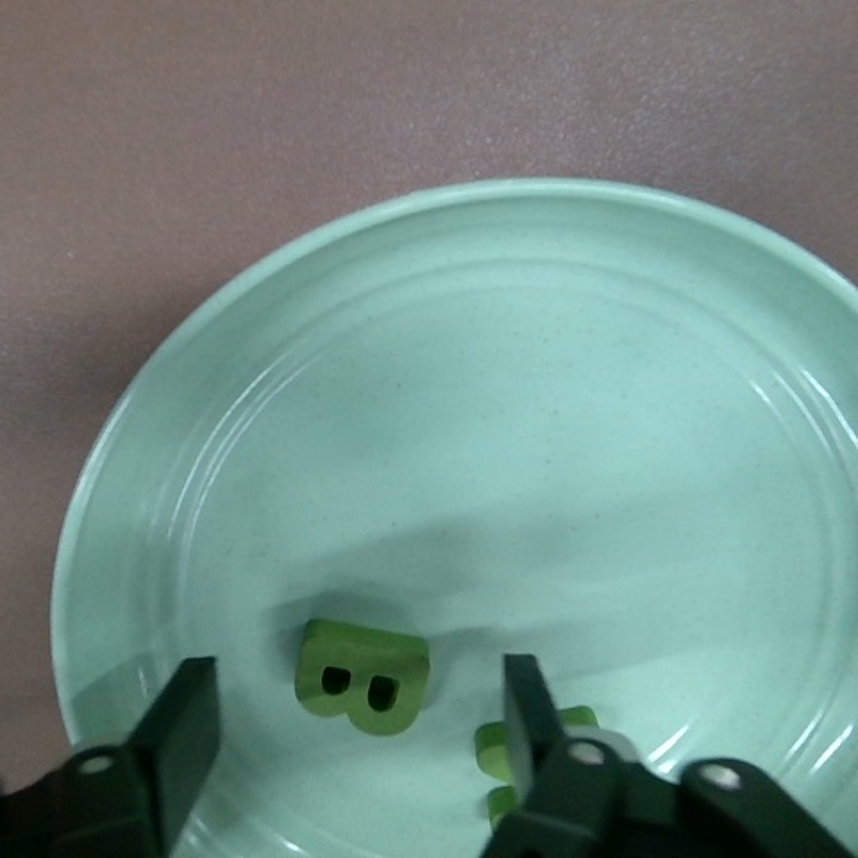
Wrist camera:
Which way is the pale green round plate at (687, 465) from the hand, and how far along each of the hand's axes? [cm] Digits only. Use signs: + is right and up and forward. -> (7.6, 5.2, 0.0)
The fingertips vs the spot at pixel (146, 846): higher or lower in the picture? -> higher
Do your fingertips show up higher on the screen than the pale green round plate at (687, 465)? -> no
